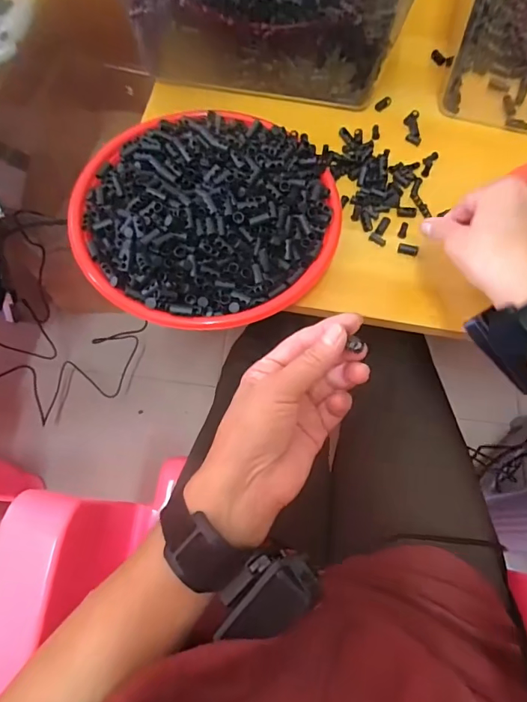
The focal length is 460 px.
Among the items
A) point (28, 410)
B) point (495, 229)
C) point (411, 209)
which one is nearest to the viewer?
point (495, 229)

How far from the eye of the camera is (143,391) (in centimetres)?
89.9

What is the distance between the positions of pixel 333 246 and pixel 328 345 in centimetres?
16.2

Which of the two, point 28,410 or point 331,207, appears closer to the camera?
point 331,207

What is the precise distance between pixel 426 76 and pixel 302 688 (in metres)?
0.598

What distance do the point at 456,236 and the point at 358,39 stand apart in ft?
0.782

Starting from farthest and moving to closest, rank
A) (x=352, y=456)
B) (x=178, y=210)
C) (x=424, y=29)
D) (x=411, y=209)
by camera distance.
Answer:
(x=424, y=29)
(x=352, y=456)
(x=411, y=209)
(x=178, y=210)

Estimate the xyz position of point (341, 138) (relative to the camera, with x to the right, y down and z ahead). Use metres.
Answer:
(0.083, -0.227, 0.485)

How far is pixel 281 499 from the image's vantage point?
27.0 centimetres

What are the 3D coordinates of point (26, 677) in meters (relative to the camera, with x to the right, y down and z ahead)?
(-0.137, 0.189, 0.263)

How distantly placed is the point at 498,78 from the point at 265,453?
20.85 inches

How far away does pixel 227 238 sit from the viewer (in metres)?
0.384

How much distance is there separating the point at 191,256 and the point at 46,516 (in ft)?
0.791

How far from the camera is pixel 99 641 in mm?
259

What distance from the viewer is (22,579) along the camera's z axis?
1.140 ft

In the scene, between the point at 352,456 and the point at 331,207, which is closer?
the point at 331,207

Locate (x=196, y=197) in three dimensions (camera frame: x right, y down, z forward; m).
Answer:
(-0.058, -0.132, 0.393)

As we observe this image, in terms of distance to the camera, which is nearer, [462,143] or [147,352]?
[462,143]

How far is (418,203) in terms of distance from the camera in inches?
17.93

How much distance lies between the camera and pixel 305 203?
408mm

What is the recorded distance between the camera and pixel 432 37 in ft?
1.801

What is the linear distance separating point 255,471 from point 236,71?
1.398ft

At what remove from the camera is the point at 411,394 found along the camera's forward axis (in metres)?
0.494
